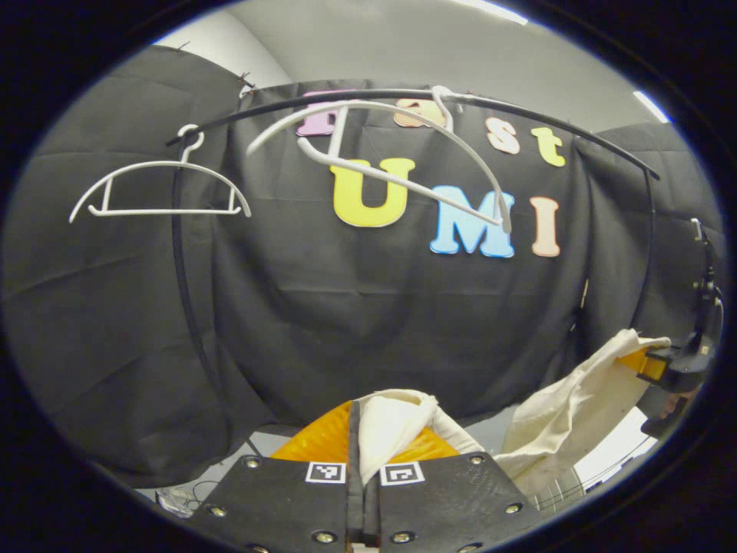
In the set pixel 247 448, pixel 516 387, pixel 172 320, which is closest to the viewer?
pixel 172 320

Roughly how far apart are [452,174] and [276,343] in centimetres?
115.2

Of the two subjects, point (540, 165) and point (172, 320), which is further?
point (540, 165)

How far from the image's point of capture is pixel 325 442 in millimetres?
90

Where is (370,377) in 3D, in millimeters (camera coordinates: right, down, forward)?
(11, 507, 1003)

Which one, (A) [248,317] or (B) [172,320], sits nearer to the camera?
(B) [172,320]

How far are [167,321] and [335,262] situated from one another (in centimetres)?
74.3

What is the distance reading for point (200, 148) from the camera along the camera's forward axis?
0.826 metres

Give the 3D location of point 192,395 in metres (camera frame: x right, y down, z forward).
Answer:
(-0.756, 0.582, 0.730)

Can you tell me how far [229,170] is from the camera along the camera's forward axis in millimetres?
974

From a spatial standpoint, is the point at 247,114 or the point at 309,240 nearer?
the point at 247,114

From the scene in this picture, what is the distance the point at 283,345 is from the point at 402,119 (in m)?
1.323

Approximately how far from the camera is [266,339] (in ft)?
3.204

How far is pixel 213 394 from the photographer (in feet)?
2.740

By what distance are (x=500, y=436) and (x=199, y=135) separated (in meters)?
1.979

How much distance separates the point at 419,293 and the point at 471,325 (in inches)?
11.93

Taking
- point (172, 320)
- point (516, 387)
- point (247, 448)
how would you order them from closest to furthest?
point (172, 320)
point (247, 448)
point (516, 387)

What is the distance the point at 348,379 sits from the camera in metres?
1.002

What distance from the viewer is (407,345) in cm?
99.1

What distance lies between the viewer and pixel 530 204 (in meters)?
0.959

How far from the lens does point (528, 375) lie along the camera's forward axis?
1.121 m

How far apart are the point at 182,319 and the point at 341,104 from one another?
1.014 m

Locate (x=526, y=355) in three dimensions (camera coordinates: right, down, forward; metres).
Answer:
(0.865, 0.481, 1.074)
